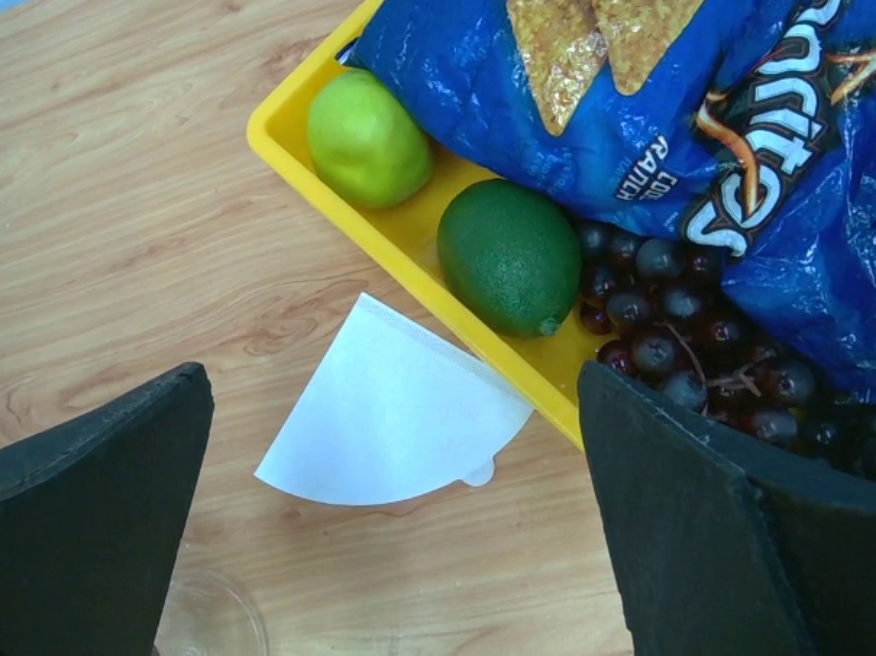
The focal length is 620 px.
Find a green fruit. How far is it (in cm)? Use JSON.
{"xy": [506, 239], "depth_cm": 27.7}
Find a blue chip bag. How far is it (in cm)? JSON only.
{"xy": [808, 141], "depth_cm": 22.5}
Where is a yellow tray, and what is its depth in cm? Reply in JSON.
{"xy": [407, 264], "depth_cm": 29.0}
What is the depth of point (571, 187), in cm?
26.7
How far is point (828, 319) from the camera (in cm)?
23.7
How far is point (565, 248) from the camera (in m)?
0.276
